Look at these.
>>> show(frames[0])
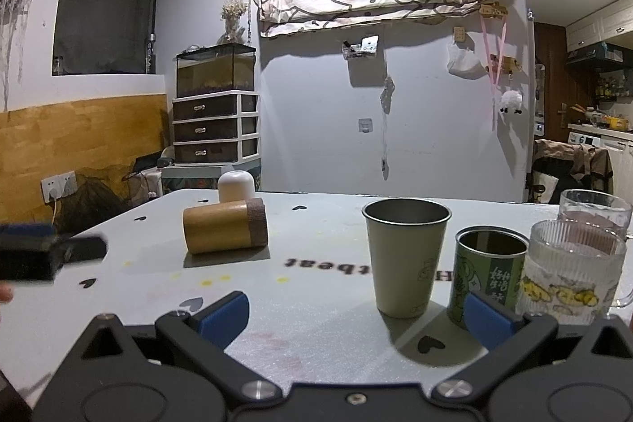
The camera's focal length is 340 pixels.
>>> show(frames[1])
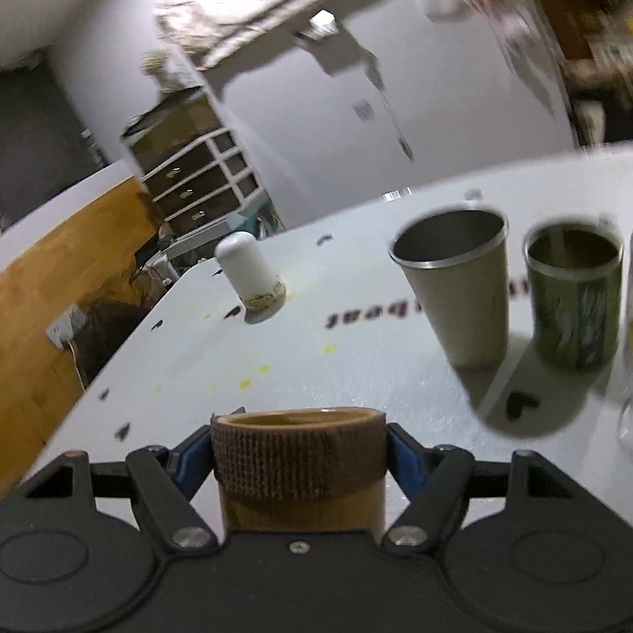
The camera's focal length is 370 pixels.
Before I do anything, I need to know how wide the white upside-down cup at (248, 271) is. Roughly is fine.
6 cm
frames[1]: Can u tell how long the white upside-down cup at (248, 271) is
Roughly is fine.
11 cm
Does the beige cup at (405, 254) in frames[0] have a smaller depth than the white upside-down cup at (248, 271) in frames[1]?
yep
